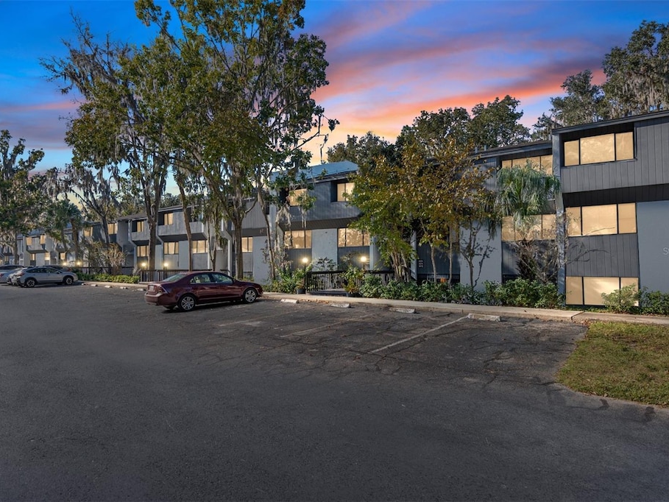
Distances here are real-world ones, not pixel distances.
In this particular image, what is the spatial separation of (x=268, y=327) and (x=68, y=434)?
788 centimetres

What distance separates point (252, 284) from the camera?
1963 centimetres

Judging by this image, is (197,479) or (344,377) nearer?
(197,479)

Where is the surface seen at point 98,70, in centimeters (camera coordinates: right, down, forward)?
(-1567, -1197, 2748)

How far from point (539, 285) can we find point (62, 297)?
24982 mm

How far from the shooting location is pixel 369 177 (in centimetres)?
1942

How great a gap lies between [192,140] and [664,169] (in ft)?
73.3

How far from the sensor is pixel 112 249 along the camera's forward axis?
42.9m

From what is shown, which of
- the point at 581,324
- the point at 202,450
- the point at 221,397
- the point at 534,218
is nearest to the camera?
the point at 202,450

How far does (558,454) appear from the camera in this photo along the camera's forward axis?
14.8 ft

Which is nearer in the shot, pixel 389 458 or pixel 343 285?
pixel 389 458

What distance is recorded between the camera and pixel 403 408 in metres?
5.91

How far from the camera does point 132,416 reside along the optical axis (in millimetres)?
5564

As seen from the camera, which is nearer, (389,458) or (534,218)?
(389,458)

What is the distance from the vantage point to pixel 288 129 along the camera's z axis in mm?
25164

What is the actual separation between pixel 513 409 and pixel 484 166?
18.7m

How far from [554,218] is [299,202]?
51.9 ft

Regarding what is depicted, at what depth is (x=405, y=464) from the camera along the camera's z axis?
4.22 meters

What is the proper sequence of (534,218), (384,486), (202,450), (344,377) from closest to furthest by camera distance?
(384,486)
(202,450)
(344,377)
(534,218)

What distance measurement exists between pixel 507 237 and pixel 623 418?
18.8m

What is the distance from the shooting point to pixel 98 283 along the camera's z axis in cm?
3464

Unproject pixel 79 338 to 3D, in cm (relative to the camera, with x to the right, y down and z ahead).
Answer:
(-699, 239, 1134)

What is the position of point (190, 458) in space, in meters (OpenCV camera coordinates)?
(-1.51, 2.17, 4.36)
